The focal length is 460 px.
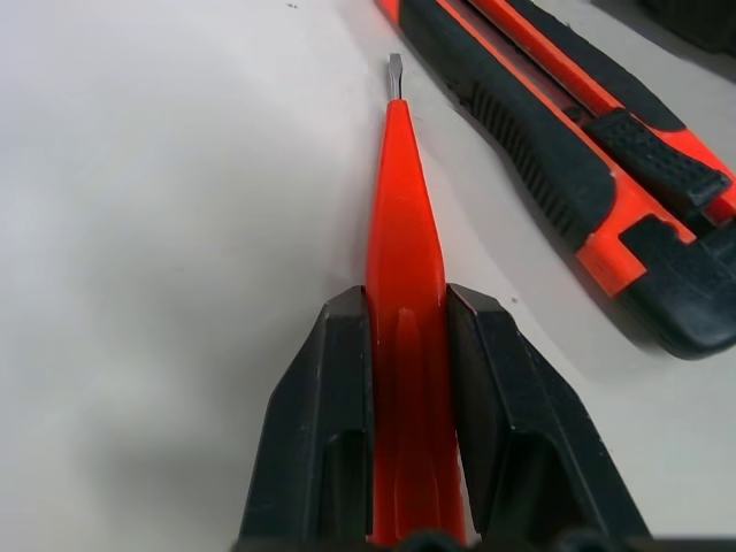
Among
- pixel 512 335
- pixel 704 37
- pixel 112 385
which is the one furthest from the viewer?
pixel 704 37

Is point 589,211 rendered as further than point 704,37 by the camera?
No

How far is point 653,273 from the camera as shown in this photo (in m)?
0.087

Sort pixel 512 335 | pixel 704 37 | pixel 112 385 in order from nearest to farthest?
pixel 512 335 < pixel 112 385 < pixel 704 37

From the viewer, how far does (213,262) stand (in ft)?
0.340

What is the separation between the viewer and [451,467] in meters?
0.079

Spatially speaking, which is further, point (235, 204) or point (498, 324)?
point (235, 204)

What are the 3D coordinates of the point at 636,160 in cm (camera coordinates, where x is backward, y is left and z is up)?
(-9.6, -5.6, 2.5)

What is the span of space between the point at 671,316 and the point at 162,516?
0.101m

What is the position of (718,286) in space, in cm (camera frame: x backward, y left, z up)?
(-8.4, -6.4, -0.2)

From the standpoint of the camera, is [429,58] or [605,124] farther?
[429,58]

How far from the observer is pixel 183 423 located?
90 millimetres

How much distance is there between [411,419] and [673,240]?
61mm

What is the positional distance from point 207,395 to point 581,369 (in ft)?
0.252

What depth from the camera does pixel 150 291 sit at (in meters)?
0.101

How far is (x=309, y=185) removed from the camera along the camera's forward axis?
4.38 inches

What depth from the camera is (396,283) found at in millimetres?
91

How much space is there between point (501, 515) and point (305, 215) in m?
0.073

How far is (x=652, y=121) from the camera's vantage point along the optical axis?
0.101 metres

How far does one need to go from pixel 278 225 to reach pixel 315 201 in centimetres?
1.1

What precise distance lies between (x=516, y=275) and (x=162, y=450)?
82 millimetres

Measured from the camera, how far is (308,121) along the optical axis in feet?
0.389

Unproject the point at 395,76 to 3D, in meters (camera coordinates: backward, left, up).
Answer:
(-0.122, -0.007, 0.054)
